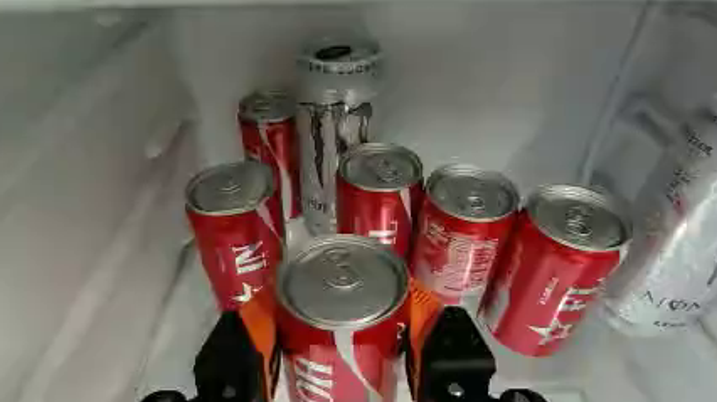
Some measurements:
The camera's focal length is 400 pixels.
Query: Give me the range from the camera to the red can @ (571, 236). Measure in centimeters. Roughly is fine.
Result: Looks like 21 cm.
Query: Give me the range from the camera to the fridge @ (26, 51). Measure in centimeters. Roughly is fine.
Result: Looks like 17 cm.
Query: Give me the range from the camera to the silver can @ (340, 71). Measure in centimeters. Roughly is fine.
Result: Looks like 26 cm.
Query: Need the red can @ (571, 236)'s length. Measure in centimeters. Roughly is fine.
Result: Around 11 cm, longest side.
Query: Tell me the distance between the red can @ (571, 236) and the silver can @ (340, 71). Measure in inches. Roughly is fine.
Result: Around 7 in, point to point.
